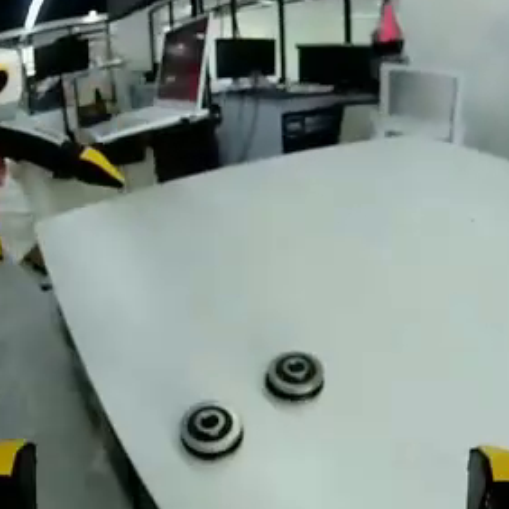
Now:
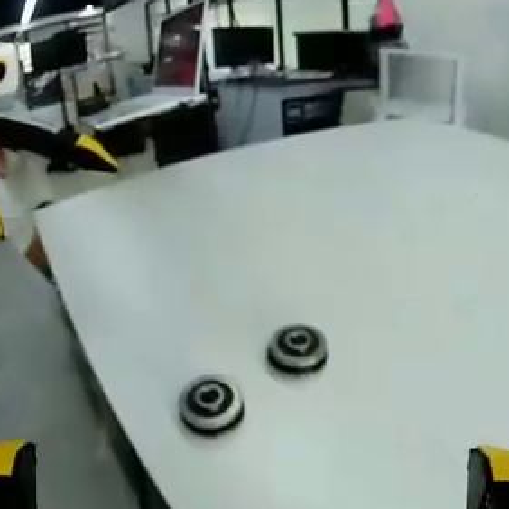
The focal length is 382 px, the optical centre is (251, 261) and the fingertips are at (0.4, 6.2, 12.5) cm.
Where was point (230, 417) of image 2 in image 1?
[229, 442]
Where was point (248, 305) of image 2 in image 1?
[246, 325]
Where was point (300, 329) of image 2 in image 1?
[298, 356]
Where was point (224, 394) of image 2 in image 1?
[224, 419]
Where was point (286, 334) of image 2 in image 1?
[284, 362]
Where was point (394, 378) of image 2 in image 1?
[391, 403]
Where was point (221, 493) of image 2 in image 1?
out of view
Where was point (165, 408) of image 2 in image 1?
[165, 432]
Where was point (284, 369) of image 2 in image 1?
[281, 395]
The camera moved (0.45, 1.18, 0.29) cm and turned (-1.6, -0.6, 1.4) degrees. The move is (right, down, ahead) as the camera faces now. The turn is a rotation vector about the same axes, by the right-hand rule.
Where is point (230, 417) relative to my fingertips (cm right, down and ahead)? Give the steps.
In image 1: (229, 442)
Lens distortion: too large to triangulate
Estimated depth ≈ 21.9 cm
Right of the camera ≈ -1.3 cm
Down from the camera ≈ 9.5 cm
From the fingertips = (right, down, depth) − fingertips = (-1.3, 9.5, 21.9) − (0.4, 6.2, 12.5) = (-1.7, 3.3, 9.4) cm
Between the fingers? no
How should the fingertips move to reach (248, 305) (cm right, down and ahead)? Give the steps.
In image 1: (246, 325)
Lens distortion: small
Corrected for the turn = (246, 325) rotated by (1.6, 0.6, -1.4) degrees = (251, 314)
Shift in y = 314 − 305 = 9 px, too small to triangulate
Estimated depth ≈ 34.1 cm
Right of the camera = (x − centre x) × depth ÷ focal length = (248 − 251) × 34.1 ÷ 382 = -0.3 cm
Down from the camera = (y − centre y) × depth ÷ focal length = (305 − 261) × 34.1 ÷ 382 = 3.9 cm
From the fingertips = (right, down, depth) − fingertips = (-0.3, 3.9, 34.1) − (0.4, 6.2, 12.5) = (-0.7, -2.3, 21.6) cm
Between the fingers? no
